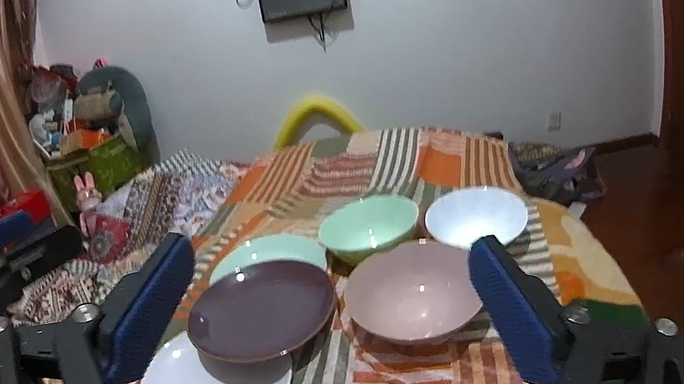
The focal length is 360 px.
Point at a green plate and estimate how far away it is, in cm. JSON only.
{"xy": [286, 246], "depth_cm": 55.8}
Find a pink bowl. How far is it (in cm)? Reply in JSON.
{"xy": [411, 294], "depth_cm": 39.5}
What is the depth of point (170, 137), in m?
1.847
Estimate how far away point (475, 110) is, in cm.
167.6
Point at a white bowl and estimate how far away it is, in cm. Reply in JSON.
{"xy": [462, 215], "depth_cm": 50.0}
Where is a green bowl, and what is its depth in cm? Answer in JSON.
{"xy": [369, 226], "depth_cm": 53.3}
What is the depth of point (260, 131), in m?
1.797
